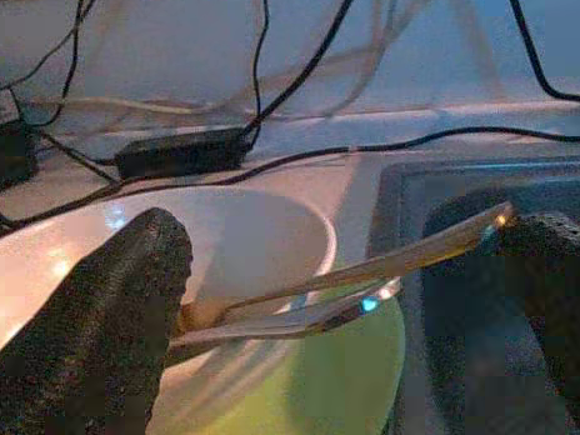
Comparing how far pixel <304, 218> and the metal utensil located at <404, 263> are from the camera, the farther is pixel <304, 218>.
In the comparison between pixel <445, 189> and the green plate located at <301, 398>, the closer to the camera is the green plate located at <301, 398>.
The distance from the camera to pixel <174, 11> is 49.8 cm.
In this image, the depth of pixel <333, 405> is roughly 19.9 cm.
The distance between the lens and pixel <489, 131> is 47.9 cm.
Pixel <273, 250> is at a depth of 23.3 cm.
